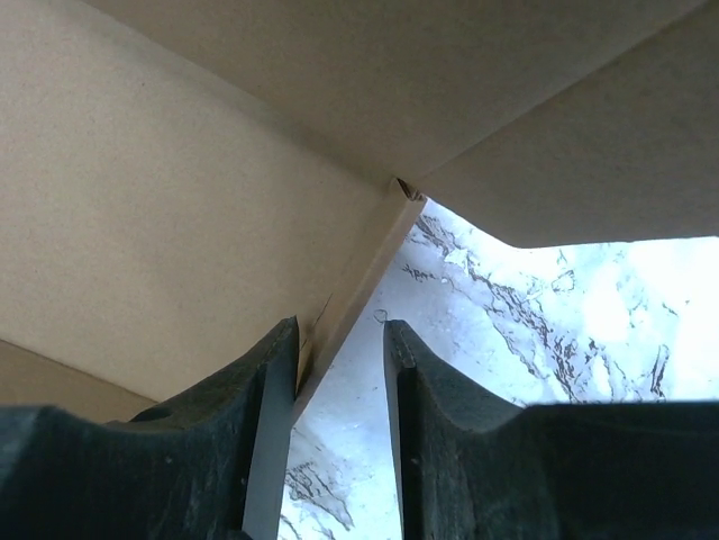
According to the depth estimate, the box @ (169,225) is 6.2 in from the camera.
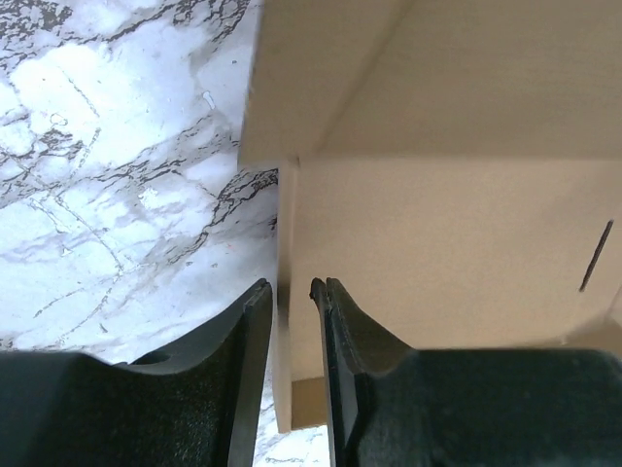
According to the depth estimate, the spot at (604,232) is 8.8 in from the camera.
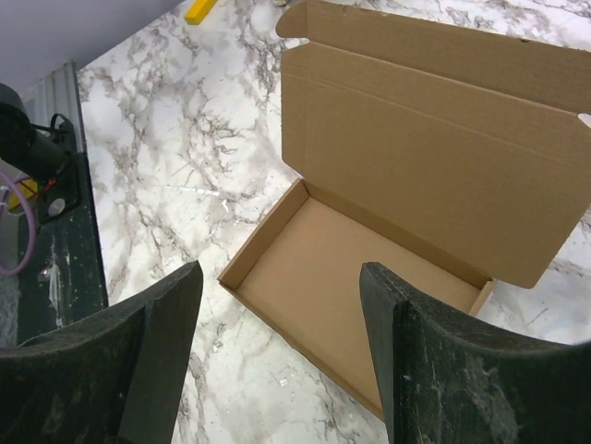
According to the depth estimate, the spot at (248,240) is 14.0 in from the camera.
